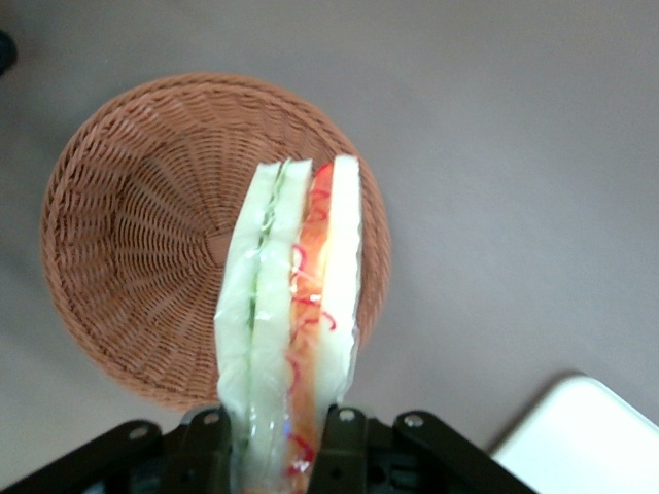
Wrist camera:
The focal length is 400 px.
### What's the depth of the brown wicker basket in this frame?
37.0 centimetres.

